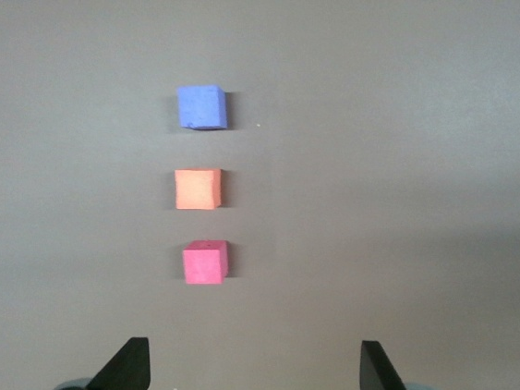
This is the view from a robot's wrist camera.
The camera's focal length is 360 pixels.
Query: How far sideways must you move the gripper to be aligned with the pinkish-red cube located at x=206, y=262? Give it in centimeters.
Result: Roughly 10.7 cm to the left.
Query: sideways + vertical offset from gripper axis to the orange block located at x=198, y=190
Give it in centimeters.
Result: Move the gripper 11.5 cm to the left and 8.2 cm up.
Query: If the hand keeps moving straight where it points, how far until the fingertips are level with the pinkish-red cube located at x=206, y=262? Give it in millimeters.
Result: Something like 419 mm.
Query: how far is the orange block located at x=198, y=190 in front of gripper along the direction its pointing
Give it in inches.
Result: Around 15.8 in to go.
